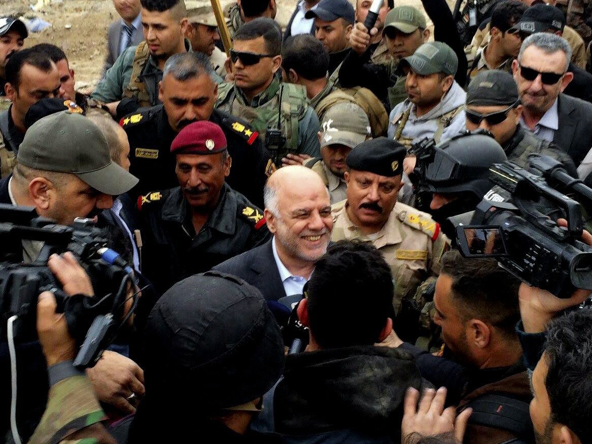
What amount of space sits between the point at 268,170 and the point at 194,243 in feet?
3.29

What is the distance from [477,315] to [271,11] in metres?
5.52

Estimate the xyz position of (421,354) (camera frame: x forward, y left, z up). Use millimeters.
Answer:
(2952, -501, -528)

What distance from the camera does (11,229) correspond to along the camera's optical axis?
2.18 m

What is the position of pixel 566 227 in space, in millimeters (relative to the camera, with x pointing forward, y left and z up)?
(2439, -888, -19)

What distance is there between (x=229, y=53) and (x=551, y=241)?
12.4ft

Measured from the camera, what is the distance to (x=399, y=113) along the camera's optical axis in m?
5.69

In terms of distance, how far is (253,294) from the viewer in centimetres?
226

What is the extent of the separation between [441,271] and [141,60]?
3.99 meters

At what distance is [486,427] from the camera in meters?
2.38

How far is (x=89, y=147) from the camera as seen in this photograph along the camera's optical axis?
329 cm

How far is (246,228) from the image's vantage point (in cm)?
448

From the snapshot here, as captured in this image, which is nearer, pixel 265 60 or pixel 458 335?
pixel 458 335

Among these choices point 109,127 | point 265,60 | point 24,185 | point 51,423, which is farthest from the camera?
point 265,60

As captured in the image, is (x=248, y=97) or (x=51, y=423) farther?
(x=248, y=97)

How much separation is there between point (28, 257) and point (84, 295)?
858mm

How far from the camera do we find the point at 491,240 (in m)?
2.60

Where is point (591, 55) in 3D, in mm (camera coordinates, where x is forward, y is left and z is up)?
(7712, -3074, 1730)

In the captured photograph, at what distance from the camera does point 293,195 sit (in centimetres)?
392

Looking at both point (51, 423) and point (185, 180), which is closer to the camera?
point (51, 423)

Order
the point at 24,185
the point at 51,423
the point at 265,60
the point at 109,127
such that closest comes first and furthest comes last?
the point at 51,423
the point at 24,185
the point at 109,127
the point at 265,60

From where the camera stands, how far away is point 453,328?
9.42 ft

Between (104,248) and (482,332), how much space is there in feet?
4.67
